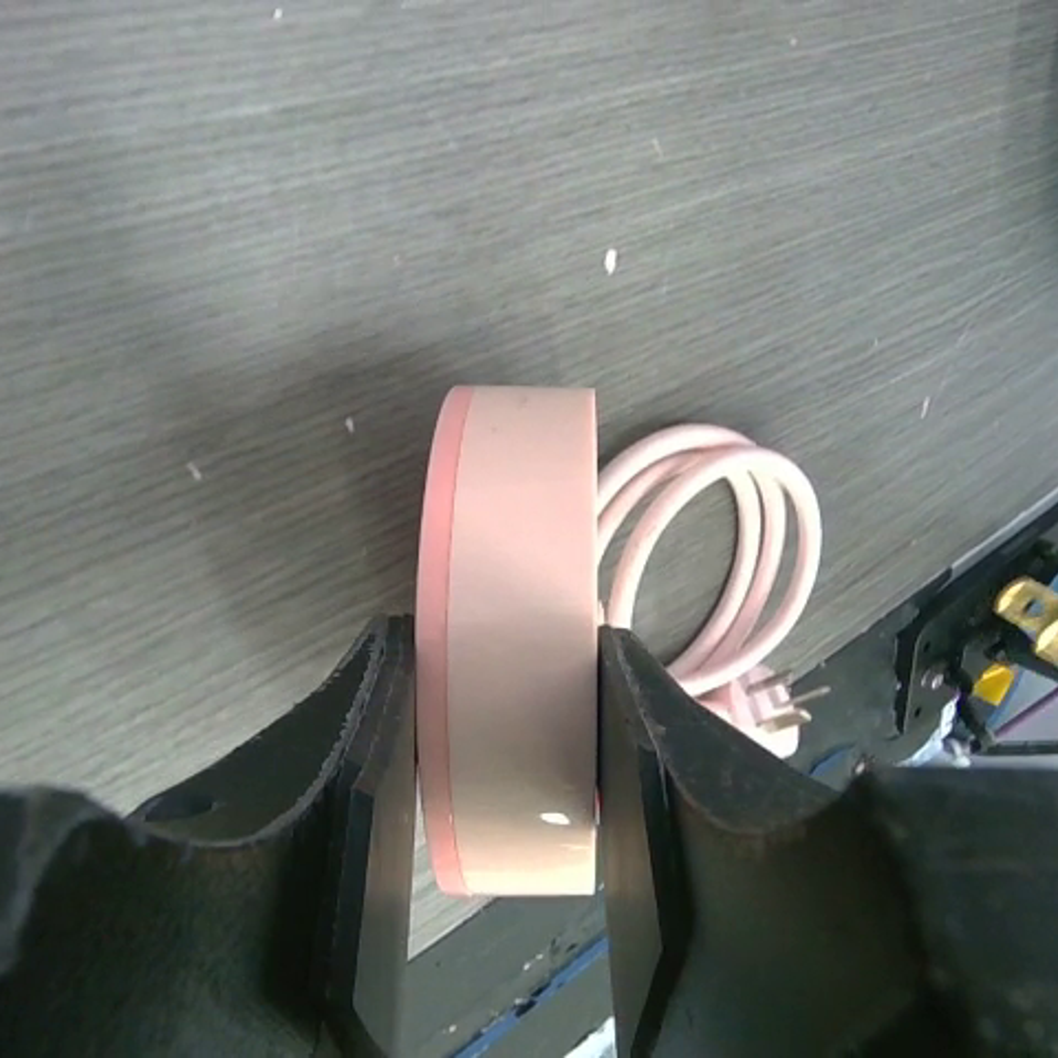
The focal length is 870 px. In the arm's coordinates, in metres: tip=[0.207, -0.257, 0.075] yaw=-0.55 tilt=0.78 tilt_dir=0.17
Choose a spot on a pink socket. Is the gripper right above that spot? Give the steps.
Pink socket: pixel (508, 571)
Where the gripper would land: (338, 526)
Offset right in the image ≈ -0.009 m, ignoring height (the point only appears right of the landing spot because of the viewpoint)
Offset up in the image ≈ 0.020 m, ignoring height (the point only appears below the landing spot because of the viewpoint)
Image right, in the arm's axes = (cos(yaw), sin(yaw)) = (cos(-0.55), sin(-0.55)) = (0.853, -0.523)
Image up, in the arm's axes = (-sin(yaw), cos(yaw)) = (0.523, 0.853)
Move = offset right × image right + offset up × image up = -0.009 × (0.853, -0.523) + 0.020 × (0.523, 0.853) = (0.003, 0.022) m
New position = tip + move = (0.207, -0.257) + (0.003, 0.022) = (0.210, -0.235) m
Length of the move = √(0.003² + 0.022²) = 0.022 m
Lined up (within 0.02 m)? 0.022 ≥ 0.02, so no
